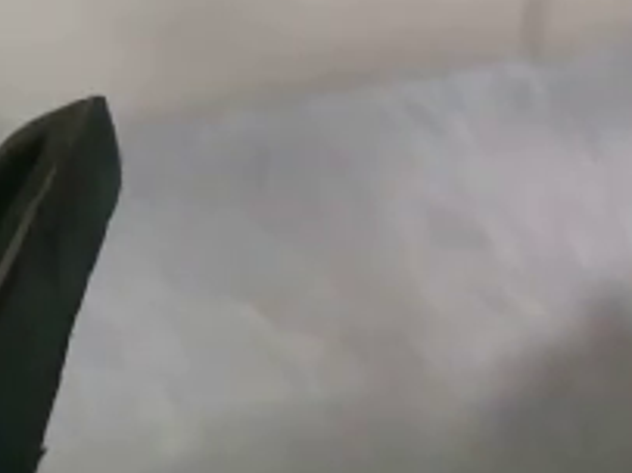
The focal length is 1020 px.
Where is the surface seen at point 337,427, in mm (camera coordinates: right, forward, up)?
(20, 819, -150)

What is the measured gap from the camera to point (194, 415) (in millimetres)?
836

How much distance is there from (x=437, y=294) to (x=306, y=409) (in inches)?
5.46

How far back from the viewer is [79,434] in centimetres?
84.5

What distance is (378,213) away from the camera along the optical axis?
857 millimetres

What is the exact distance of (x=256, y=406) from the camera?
0.83 meters

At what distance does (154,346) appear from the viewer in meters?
0.85

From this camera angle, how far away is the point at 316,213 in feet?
2.83

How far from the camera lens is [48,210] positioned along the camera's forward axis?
0.14m

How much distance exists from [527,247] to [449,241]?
0.211ft

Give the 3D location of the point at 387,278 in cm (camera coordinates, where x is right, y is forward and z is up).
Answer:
(6.1, 84.3, -3.4)

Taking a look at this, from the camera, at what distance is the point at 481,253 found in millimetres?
838

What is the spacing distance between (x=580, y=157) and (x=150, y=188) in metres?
0.36

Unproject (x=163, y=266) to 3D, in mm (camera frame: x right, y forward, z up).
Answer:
(-123, 870, -23)

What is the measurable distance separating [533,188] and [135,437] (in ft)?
1.24

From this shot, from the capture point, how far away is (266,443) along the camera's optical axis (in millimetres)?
822
